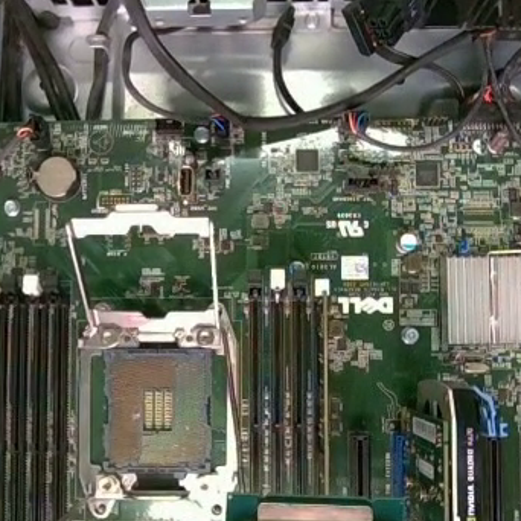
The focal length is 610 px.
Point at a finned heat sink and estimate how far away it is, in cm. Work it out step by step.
Location: (495, 300)
Opposite edges: (492, 253), (492, 346)
Apparent size = 346 - 253 = 93 px
Real size ≈ 4.4 cm
Distance from the camera = focal length × real size / apparent size = 610 × 4.4 / 93 = 28.9 cm
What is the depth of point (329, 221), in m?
0.29
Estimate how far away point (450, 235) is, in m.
0.29
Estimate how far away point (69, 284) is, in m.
0.30
